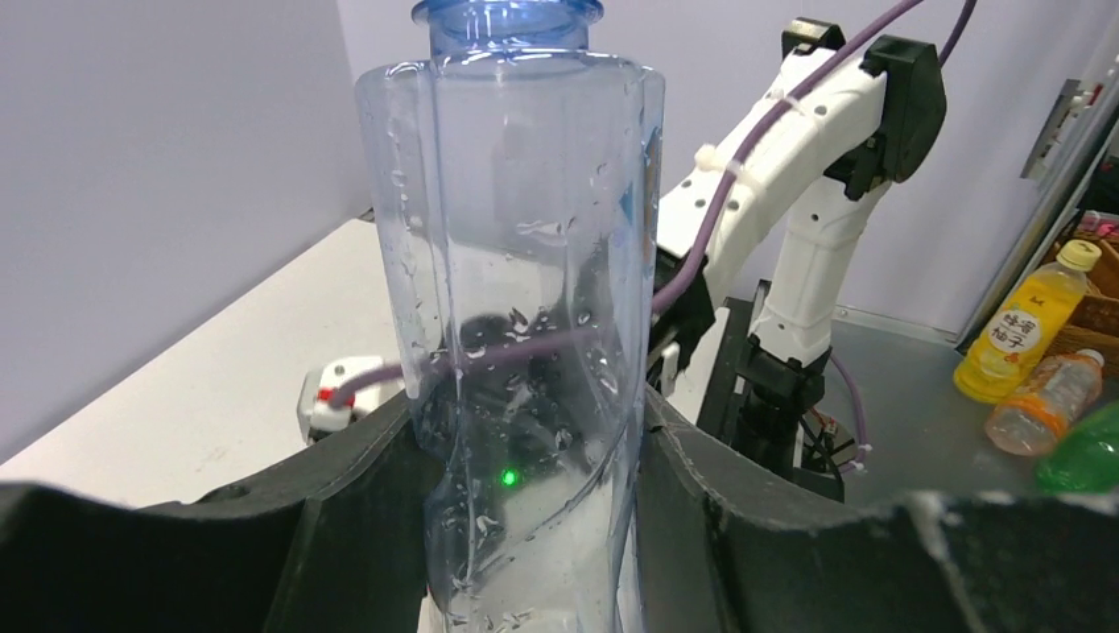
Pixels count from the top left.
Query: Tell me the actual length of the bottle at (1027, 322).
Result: Around 8.4 inches long.
